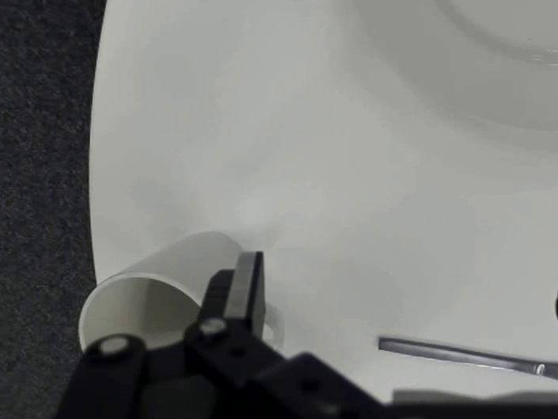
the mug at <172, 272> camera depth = 12 inches
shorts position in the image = shorts not visible
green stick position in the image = green stick not visible
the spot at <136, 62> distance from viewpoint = 15 inches
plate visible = true
